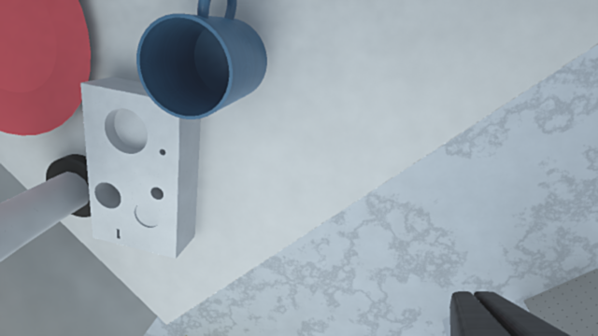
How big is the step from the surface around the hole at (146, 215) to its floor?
0.003 m.
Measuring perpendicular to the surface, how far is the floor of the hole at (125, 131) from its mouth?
0.017 m.
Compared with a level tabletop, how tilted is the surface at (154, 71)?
90 deg.
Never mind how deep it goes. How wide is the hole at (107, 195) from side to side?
0.036 m.
